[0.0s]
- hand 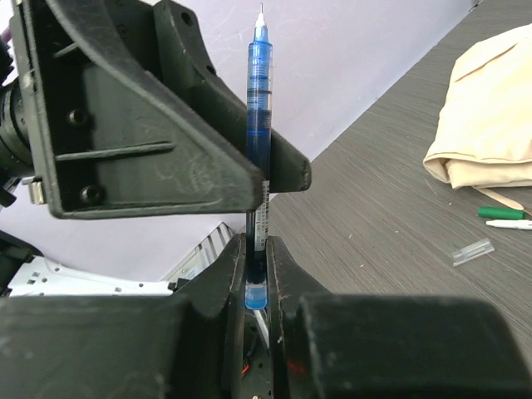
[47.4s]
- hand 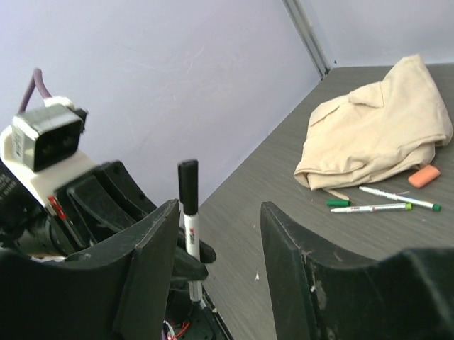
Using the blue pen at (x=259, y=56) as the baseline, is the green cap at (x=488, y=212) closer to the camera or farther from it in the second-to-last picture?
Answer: Farther
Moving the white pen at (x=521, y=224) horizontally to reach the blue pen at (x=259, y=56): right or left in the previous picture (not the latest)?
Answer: Left
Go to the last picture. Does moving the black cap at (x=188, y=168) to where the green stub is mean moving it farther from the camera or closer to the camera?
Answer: Farther
